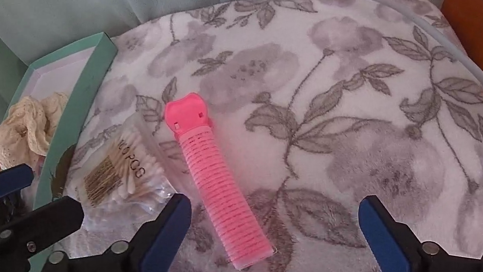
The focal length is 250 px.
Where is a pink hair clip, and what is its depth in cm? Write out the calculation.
Location: (220, 187)
Edges: (197, 190), (232, 173)
Size in the image = sqrt((232 - 197)^2 + (190 - 173)^2) = 39 px
Physical size: about 2.1 cm
Distance = focal length * physical size / size in the image = 250 * 2.1 / 39 = 13.5 cm
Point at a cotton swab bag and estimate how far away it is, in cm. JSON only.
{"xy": [120, 171], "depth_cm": 12.8}
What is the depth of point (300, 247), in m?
0.123
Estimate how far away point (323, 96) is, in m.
0.166
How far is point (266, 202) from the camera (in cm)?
13.8
